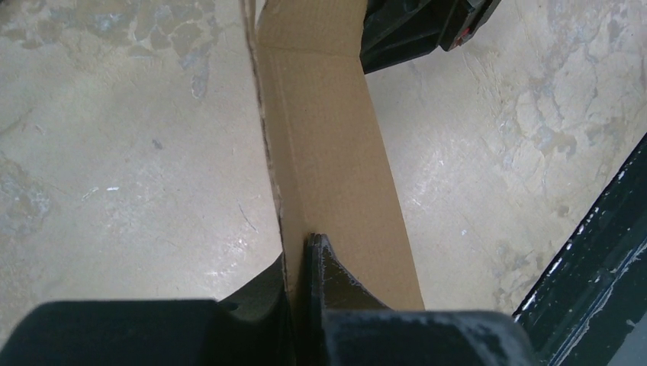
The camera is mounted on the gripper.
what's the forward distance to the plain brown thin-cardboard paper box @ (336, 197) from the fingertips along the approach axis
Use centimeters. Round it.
2
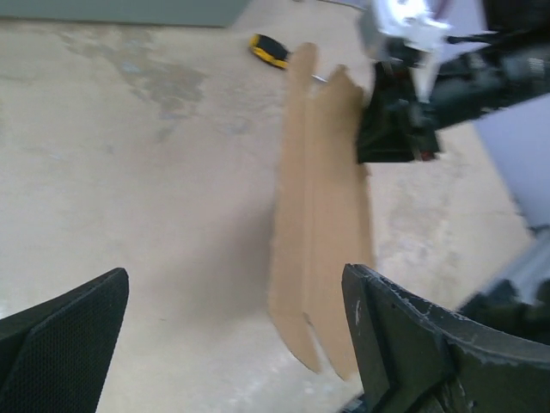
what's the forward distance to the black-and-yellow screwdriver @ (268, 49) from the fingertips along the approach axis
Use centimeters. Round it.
41
